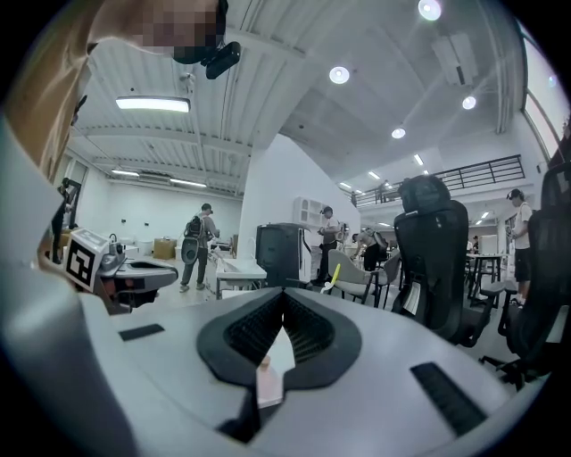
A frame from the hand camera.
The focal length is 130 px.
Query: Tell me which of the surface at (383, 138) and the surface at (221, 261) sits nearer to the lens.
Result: surface at (221, 261)
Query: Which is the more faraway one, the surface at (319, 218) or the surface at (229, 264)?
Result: surface at (319, 218)
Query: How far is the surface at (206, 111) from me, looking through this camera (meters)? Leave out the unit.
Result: 1.46
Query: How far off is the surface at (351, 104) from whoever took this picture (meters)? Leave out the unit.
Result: 3.21
